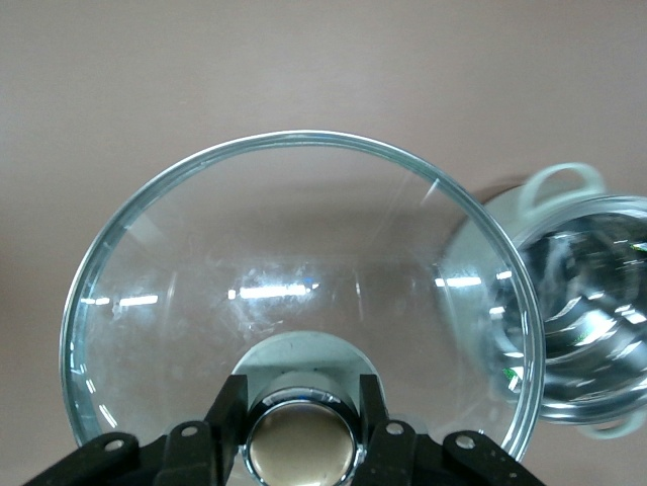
Q: In terms of distance from the camera, by what margin does the spot at pixel column 602, row 416 exceed the spot at pixel column 399, row 431 in cm? Digits only.
A: 29.5
Q: What distance separates the spot at pixel column 554, row 383 from the camera in cm? Digits only.
A: 42.7
Q: Depth ordering question: the spot at pixel column 147, row 186 in front of the spot at pixel column 69, row 169 relative to the camera?
A: yes
Q: Tell me how far into the scene the spot at pixel column 30, row 289 sits, measured from the camera. Report lengths in cm. Digits only.
A: 50.4
Q: Camera distance of the spot at pixel column 59, row 105 in cm? Digits only.
A: 44.8
Q: What is the distance between the spot at pixel column 147, row 186 and the spot at pixel column 554, row 383, measured point to point in cm? Digits only.
A: 44.9
Q: Tell me the distance between the spot at pixel column 69, row 169 and the spot at pixel column 602, row 416. Report lengths in cm. Digits only.
A: 65.9
